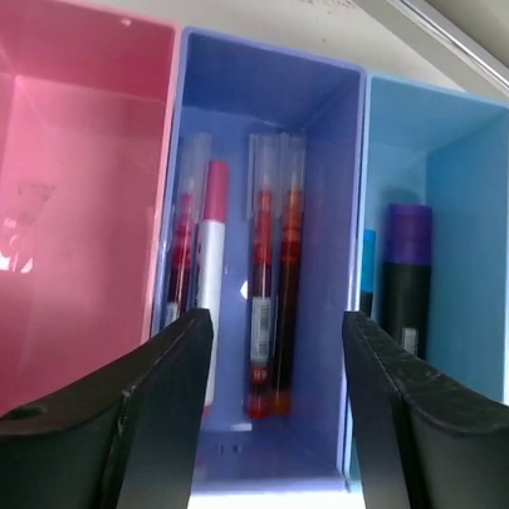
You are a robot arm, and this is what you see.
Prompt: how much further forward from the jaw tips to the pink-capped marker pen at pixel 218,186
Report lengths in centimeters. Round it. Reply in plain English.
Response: Looking down the gripper's axis, the fingertips are behind the pink-capped marker pen at pixel 218,186 by 10 centimeters.

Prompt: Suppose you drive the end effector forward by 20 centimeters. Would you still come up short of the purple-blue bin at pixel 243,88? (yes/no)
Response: No.

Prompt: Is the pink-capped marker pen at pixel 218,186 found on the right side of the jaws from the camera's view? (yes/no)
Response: No.

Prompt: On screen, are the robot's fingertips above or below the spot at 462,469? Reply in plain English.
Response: The robot's fingertips appear above the spot at 462,469 in the shot.

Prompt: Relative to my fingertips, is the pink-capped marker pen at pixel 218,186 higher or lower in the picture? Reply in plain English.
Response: In the picture, the pink-capped marker pen at pixel 218,186 appears higher than the fingertips.

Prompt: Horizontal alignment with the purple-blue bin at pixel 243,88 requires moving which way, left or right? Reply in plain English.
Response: The purple-blue bin at pixel 243,88 lies to the gripper's left.

